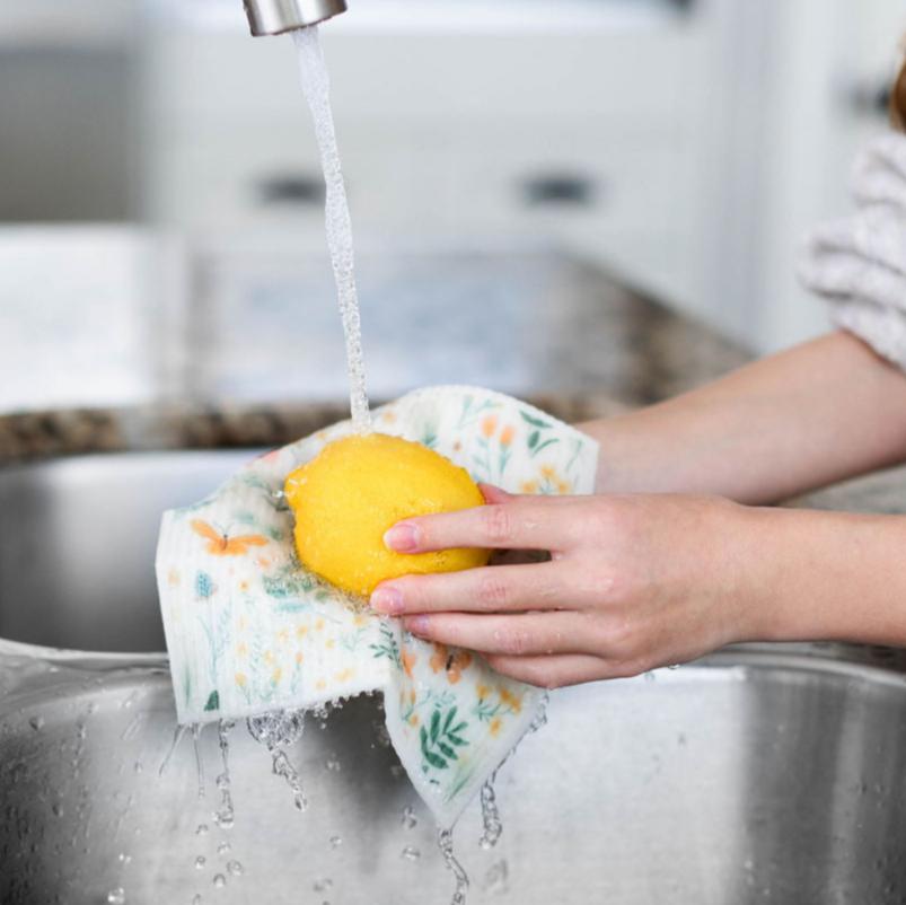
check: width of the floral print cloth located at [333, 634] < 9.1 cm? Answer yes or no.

no

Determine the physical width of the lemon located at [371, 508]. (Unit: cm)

6.0 cm or so.

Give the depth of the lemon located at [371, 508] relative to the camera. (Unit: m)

Roughly 0.953 m.

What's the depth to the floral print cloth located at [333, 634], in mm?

I'd say 934 mm.

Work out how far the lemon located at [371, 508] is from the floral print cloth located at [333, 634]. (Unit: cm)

5.5 cm

